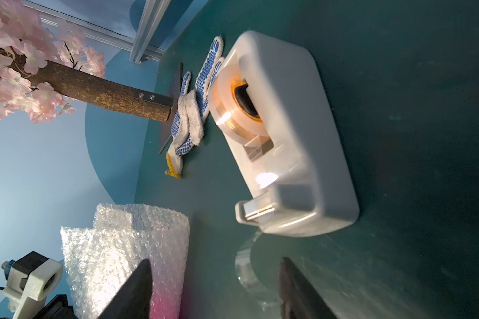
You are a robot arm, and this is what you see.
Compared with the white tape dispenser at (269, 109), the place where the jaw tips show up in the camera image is lower.
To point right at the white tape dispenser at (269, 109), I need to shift 32 mm to the right and 54 mm up.
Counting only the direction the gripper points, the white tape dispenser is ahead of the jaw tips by 54 mm.
